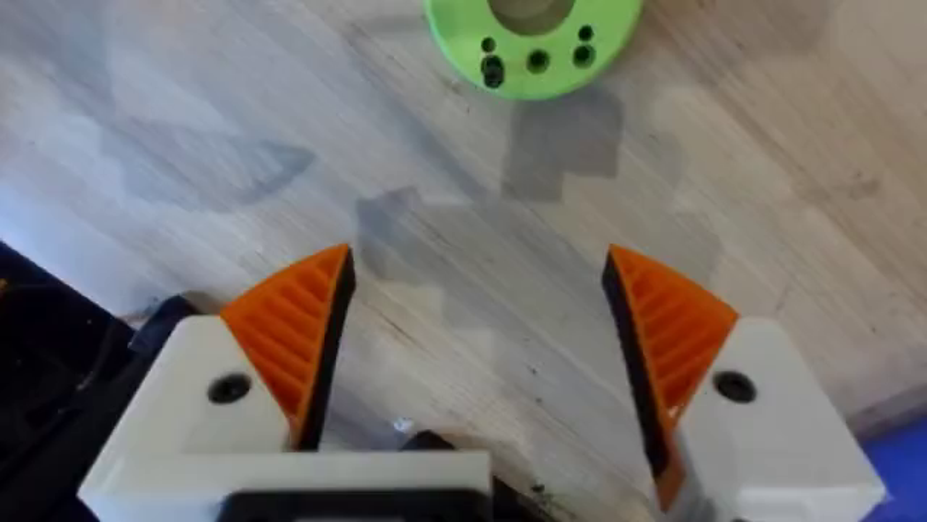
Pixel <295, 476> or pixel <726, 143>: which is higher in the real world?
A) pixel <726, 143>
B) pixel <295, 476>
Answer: B) pixel <295, 476>
